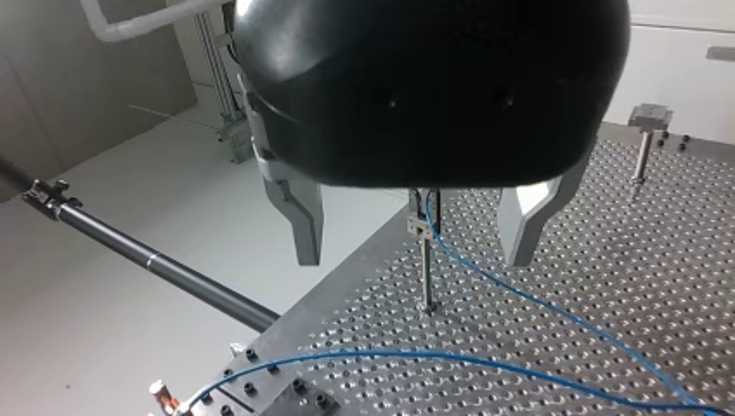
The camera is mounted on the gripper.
> Which has more distance from the camera: the clip at (x=425, y=227) or the point at (x=195, y=328)?
[A] the point at (x=195, y=328) [B] the clip at (x=425, y=227)
[A] the point at (x=195, y=328)
> The point at (x=156, y=122) closer than the point at (x=690, y=321)?
[A] Yes [B] No
[B] No
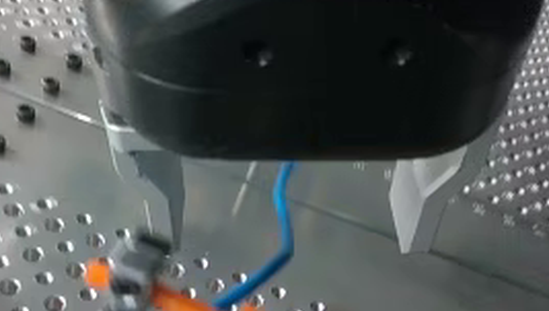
> Which has more distance from the camera: the point at (x=502, y=147) or the point at (x=426, y=277)?
[A] the point at (x=426, y=277) [B] the point at (x=502, y=147)
[B] the point at (x=502, y=147)
> The point at (x=381, y=235) closer than the point at (x=112, y=215)?
[A] Yes [B] No
[B] No
